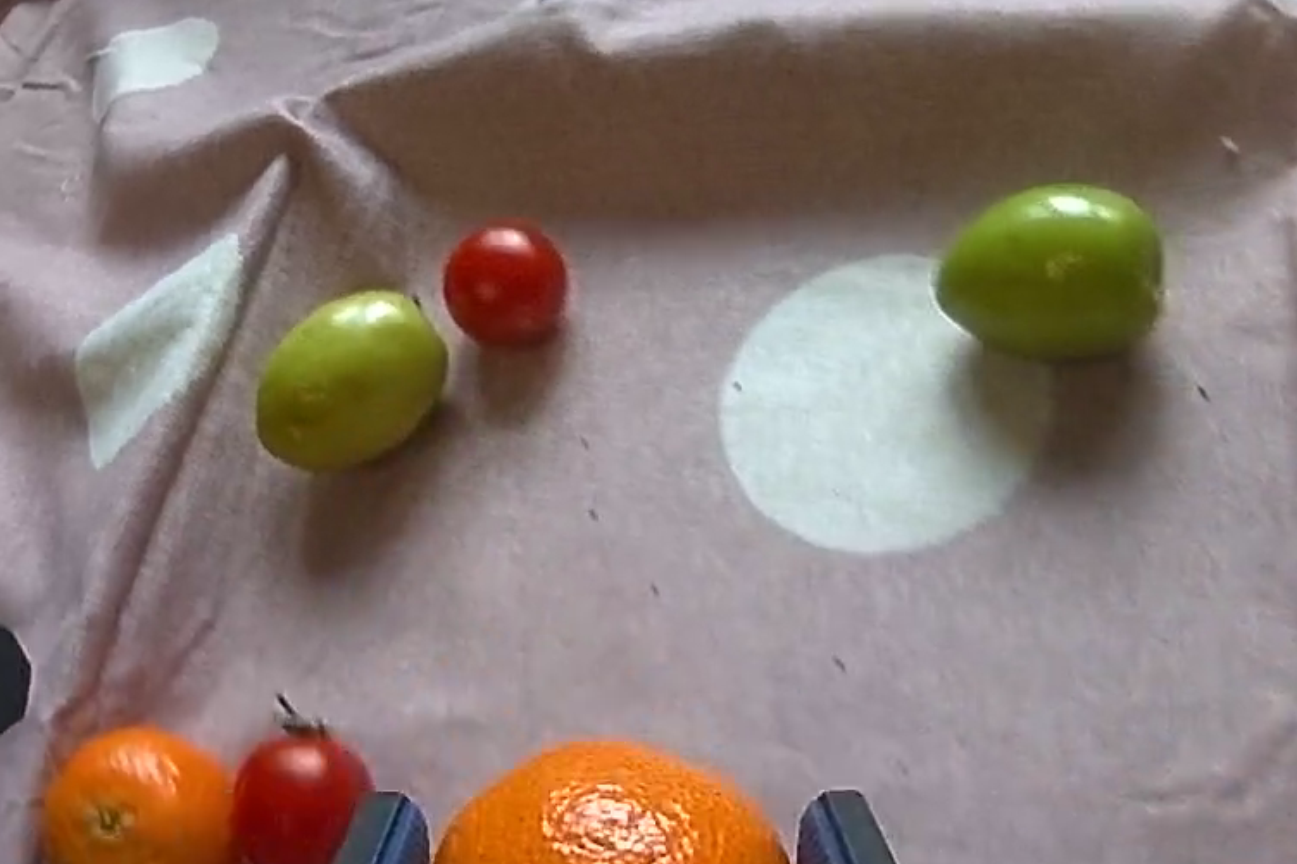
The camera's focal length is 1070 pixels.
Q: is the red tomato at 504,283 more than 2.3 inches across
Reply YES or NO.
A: NO
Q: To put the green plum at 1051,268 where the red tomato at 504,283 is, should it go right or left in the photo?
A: left
